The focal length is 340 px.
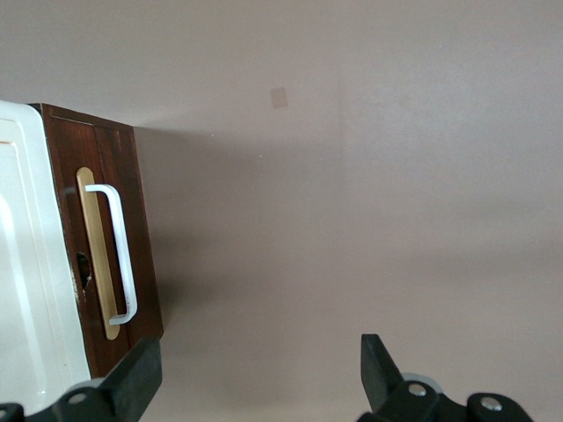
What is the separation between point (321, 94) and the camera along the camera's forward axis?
0.53 m

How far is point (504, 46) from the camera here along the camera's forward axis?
515 millimetres

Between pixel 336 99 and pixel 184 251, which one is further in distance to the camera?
pixel 184 251

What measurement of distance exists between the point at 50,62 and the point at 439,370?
0.81 metres

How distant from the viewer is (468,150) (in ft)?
1.77

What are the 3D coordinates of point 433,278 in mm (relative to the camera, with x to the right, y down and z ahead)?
(252, 106, 575)

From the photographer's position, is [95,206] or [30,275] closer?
[30,275]

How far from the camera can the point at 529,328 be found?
59.1 cm

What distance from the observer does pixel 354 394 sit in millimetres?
610

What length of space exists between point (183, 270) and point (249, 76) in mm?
330

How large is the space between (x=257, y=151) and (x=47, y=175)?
11.31 inches

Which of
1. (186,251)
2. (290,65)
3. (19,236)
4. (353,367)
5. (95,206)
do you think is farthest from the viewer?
(353,367)

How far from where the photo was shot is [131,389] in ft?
0.39

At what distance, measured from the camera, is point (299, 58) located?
0.52 m

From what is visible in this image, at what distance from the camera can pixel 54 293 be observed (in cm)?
32.6

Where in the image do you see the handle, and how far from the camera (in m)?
(124, 255), 0.403 m

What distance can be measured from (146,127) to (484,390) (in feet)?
2.42

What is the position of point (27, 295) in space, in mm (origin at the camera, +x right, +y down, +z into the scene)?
(-221, 69, 293)
